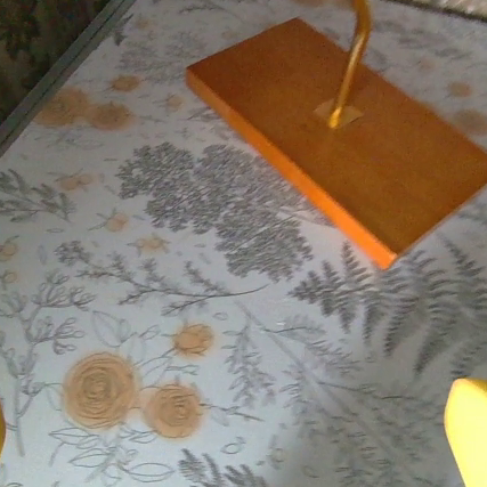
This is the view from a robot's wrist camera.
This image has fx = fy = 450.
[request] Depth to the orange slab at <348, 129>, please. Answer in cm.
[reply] 31.7 centimeters
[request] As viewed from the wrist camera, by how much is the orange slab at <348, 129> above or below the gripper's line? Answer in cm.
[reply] 0.7 centimeters up
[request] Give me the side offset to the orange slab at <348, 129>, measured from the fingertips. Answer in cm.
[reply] 9.3 centimeters right
